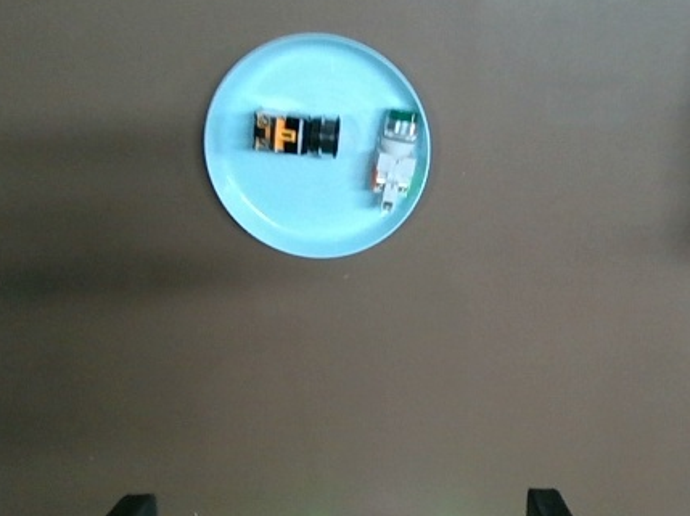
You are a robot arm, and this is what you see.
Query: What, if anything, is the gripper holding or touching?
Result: The gripper doesn't appear to be holding or touching anything.
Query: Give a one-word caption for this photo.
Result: Components
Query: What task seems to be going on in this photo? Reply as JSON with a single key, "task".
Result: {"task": "picking up small parts or placing them on a dish"}
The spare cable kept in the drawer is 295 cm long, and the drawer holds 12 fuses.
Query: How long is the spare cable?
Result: The spare cable is 295 cm long.
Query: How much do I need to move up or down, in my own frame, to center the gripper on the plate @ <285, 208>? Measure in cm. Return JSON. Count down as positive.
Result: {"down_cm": -8.1}
